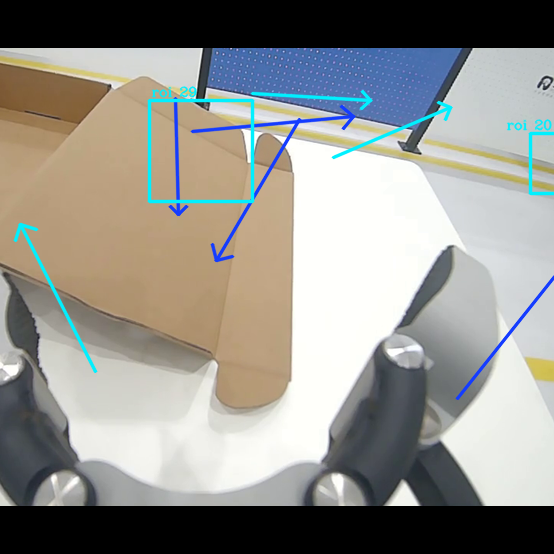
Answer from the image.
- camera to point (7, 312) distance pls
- around 3.4 inches
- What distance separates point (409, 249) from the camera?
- around 19.2 inches
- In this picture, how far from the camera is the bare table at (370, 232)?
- around 19.1 inches
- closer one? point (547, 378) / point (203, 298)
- point (203, 298)
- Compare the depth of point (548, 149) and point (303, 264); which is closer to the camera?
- point (303, 264)
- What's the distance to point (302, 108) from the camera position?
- around 96.5 inches
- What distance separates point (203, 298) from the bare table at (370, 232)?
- around 9.8 inches
